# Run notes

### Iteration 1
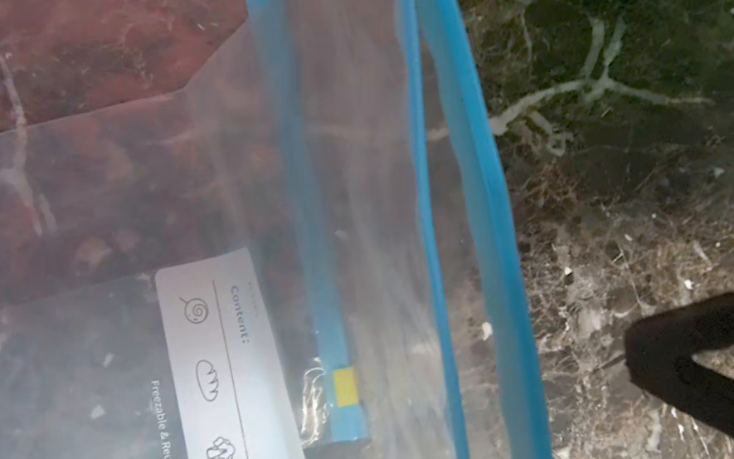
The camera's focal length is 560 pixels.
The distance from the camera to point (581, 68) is 22.3 centimeters.
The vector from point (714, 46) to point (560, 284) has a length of 11.0 centimeters.
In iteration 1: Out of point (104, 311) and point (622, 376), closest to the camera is point (622, 376).
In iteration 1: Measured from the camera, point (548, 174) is 22.0 centimeters away.

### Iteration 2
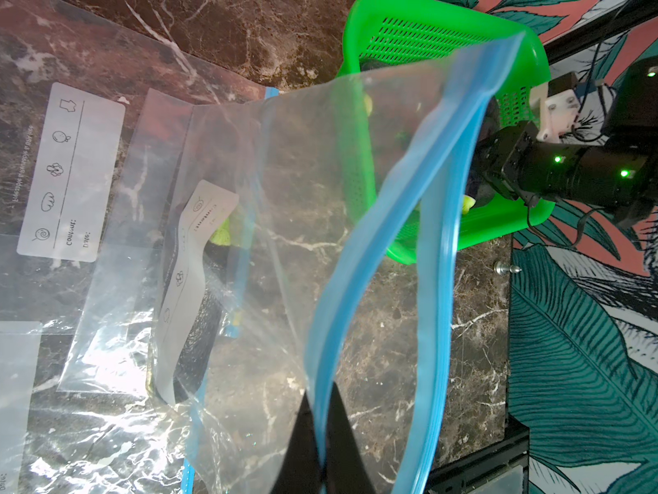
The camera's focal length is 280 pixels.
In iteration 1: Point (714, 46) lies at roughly 21.4 centimeters from the camera.
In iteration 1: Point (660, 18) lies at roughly 21.9 centimeters from the camera.

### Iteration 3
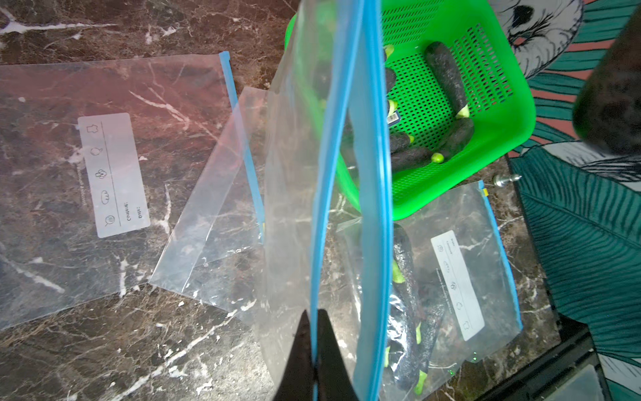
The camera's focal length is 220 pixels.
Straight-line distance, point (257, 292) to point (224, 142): 19.6 centimeters.

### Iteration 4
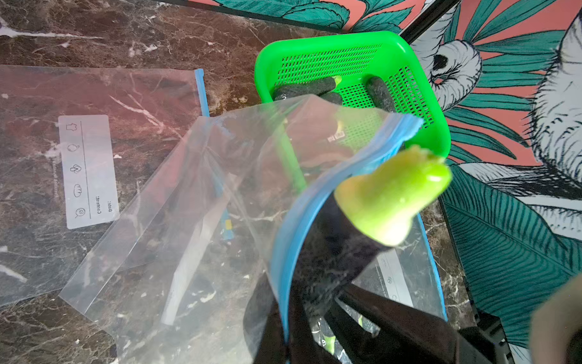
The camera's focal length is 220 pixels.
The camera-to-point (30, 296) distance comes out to 23.3 centimeters.
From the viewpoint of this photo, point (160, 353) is 26.8 centimeters away.
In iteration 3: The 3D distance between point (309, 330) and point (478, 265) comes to 44.7 centimeters.
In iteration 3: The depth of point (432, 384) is 34.3 centimeters.
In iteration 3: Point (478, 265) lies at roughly 40.5 centimeters from the camera.
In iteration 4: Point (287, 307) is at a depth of 8.1 centimeters.
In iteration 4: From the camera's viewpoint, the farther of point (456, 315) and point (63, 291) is point (456, 315).
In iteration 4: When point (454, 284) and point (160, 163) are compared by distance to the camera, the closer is point (160, 163).
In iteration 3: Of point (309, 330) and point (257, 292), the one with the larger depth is point (257, 292).
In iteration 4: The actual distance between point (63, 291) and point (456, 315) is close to 68.2 centimeters.
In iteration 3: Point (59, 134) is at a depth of 26.2 centimeters.
